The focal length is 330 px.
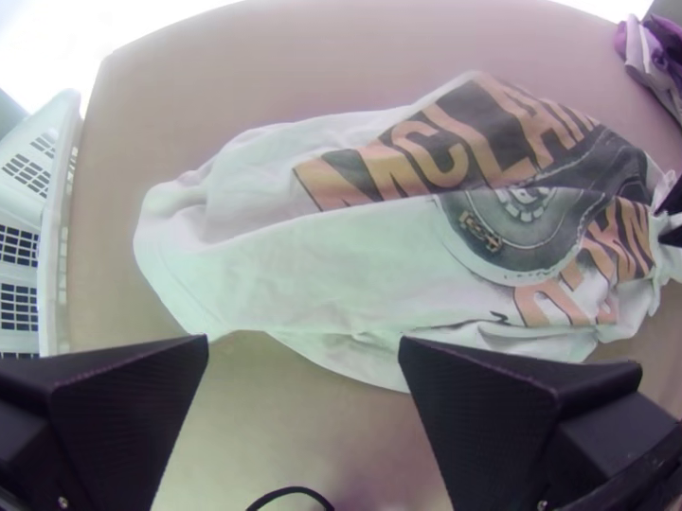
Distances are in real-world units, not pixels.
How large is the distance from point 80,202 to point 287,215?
0.885 feet

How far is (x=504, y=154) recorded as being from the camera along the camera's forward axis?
0.229m

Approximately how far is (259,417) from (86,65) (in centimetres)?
59.3

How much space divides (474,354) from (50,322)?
0.367m

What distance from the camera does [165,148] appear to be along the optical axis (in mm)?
302

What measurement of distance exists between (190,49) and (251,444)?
470 mm

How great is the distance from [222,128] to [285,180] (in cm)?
12.9

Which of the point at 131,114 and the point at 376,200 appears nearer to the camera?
the point at 376,200

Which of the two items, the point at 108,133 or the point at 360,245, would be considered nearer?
the point at 360,245

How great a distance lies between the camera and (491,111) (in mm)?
235

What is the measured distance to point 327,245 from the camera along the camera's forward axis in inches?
8.68

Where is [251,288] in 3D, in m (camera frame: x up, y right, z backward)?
(-0.023, -0.062, -0.221)

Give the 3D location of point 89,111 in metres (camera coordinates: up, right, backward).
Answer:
(0.210, -0.346, -0.325)

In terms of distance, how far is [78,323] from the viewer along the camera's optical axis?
0.253 metres

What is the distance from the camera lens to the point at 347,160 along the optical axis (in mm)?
238

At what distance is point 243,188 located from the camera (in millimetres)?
242

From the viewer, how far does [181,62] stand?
1.106 feet

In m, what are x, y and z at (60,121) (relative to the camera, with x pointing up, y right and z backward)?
(0.221, -0.435, -0.341)

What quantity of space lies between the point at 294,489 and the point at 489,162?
308 millimetres

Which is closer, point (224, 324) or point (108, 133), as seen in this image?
point (224, 324)

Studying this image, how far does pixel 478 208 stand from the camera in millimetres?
228
